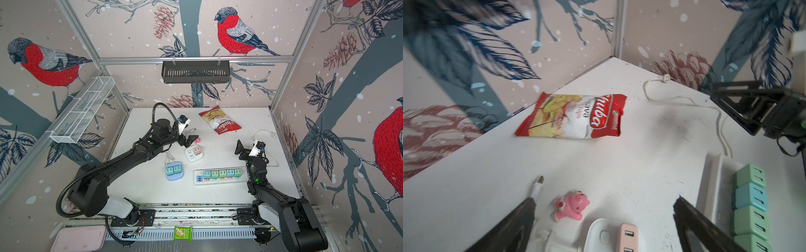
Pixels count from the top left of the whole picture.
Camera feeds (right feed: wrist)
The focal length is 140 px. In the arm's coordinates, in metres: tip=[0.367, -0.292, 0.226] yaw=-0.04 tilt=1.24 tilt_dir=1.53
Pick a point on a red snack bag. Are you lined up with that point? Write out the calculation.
Red snack bag: pixel (573, 116)
Where the gripper would land if it went straight down: (600, 243)
Offset right in the image ≈ -0.074 m
Offset up in the image ≈ 0.239 m
Image right, in the arm's axes = (cos(yaw), sin(yaw)) = (cos(-0.04), sin(-0.04)) = (0.999, -0.040)
Image up, in the arm's axes = (-sin(yaw), cos(yaw)) = (0.040, 0.999)
Move = offset right × image right + offset up × image up = -0.074 × (0.999, -0.040) + 0.239 × (0.040, 0.999) = (-0.064, 0.242) m
New position = tip + move = (0.367, -0.292) + (-0.064, 0.242) = (0.303, -0.050) m
Length of the move = √((-0.064)² + 0.242²) = 0.250 m
Lined up (within 0.02 m)? 0.250 ≥ 0.02, so no
